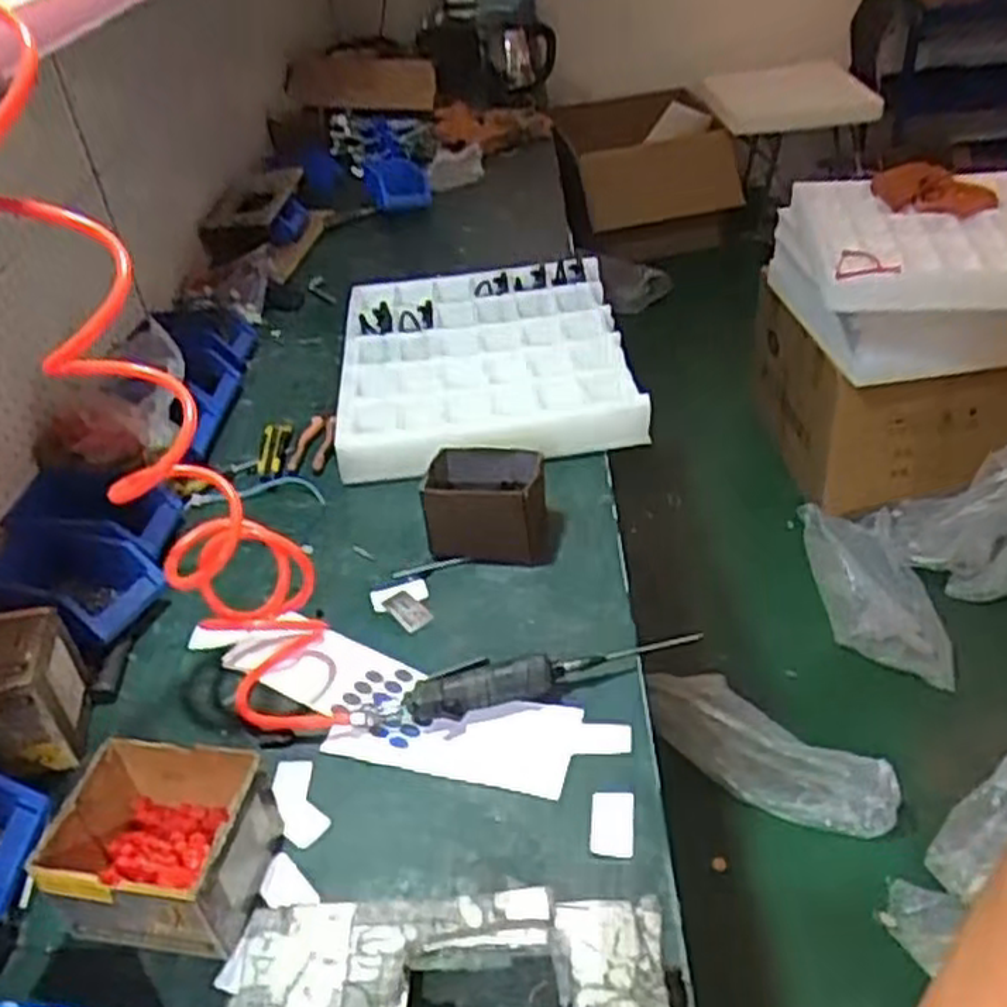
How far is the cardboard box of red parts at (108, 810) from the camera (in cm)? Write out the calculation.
Edge pixels: (34, 850), (276, 848)
Physical size parallel to the image plane ~ 20.4 cm
Apparent size = sqrt((276 - 34)**2 + (850 - 848)**2) = 242 px
Focal length ~ 930 px
Depth = focal length * physical size / apparent size = 930 * 20.4 / 242 = 78.4 cm
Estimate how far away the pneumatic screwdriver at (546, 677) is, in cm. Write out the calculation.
Edge pixels: (351, 717), (702, 637)
Physical size parallel to the image plane ~ 36.8 cm
Apparent size = sqrt((702 - 351)**2 + (717 - 637)**2) = 360 px
Depth = focal length * physical size / apparent size = 930 * 36.8 / 360 = 95.1 cm
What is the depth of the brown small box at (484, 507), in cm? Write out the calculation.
Edge pixels: (422, 508), (547, 509)
Physical size parallel to the image plane ~ 15.4 cm
Apparent size = sqrt((547 - 422)**2 + (509 - 508)**2) = 125 px
Depth = focal length * physical size / apparent size = 930 * 15.4 / 125 = 114.6 cm
